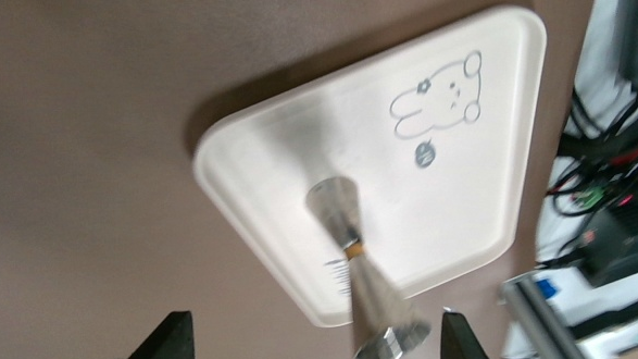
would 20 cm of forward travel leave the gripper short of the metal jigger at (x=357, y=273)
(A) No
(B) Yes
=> A
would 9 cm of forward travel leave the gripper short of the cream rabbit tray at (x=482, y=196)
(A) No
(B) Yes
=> B
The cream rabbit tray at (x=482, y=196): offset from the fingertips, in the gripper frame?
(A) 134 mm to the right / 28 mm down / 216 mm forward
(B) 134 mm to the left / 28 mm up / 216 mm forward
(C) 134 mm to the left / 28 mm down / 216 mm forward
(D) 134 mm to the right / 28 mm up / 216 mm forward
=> D
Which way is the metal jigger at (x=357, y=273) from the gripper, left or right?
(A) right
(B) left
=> A
